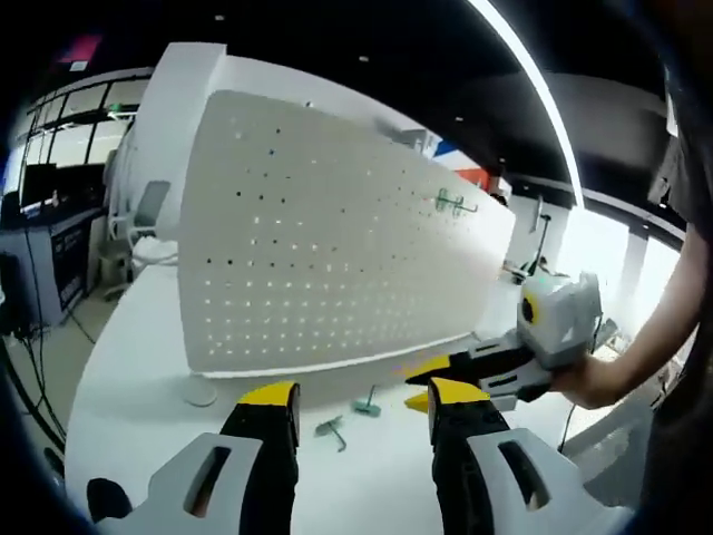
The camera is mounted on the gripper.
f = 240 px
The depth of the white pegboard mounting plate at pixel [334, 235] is 30.0 cm.
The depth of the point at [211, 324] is 25.1 cm.
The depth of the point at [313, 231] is 28.3 cm.
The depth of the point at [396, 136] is 294.5 cm.
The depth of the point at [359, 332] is 38.5 cm.
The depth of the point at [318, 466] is 19.5 cm.
